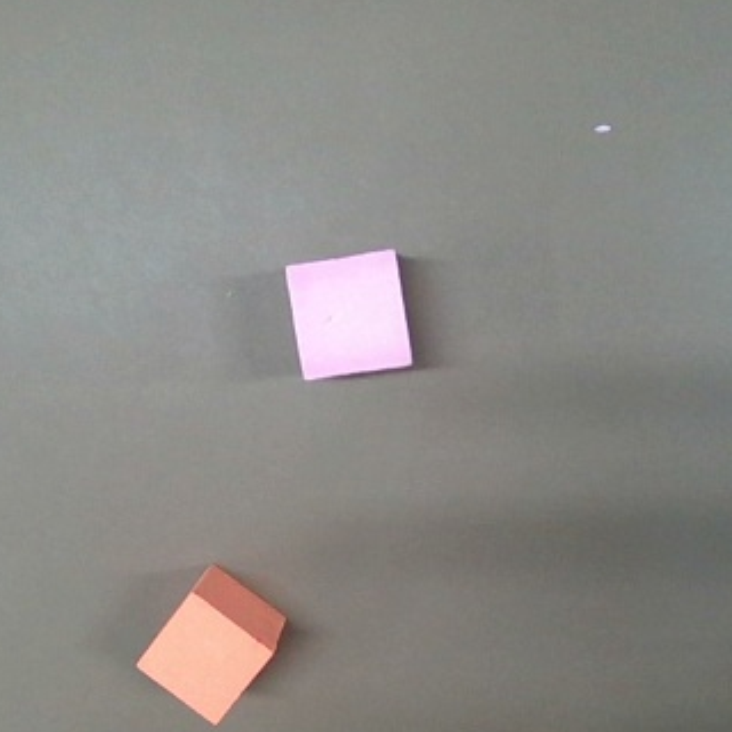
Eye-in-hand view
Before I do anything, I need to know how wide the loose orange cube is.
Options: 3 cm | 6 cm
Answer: 6 cm
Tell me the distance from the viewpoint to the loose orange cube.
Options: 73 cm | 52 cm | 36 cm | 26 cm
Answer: 52 cm
